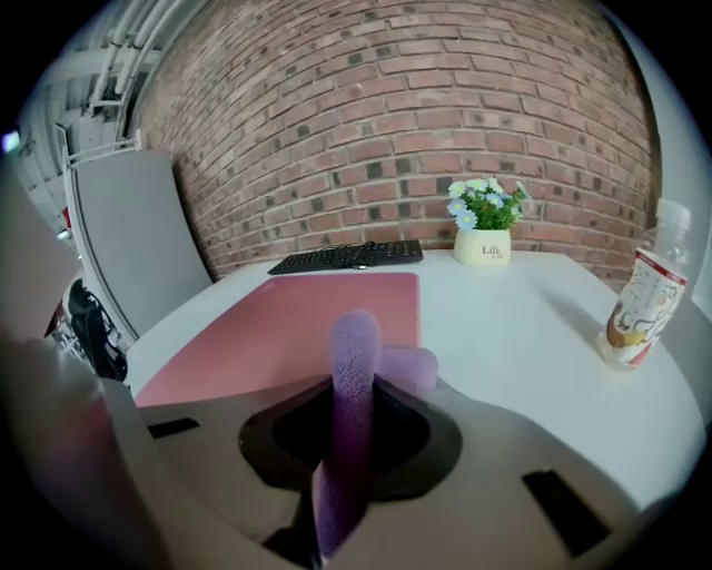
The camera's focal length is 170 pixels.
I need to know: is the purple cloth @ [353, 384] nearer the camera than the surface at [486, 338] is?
Yes

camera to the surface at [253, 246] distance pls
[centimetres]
The camera depth at the surface at [253, 246] is 65.5 centimetres.

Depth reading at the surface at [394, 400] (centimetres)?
The camera depth at the surface at [394, 400] is 7.4 centimetres.

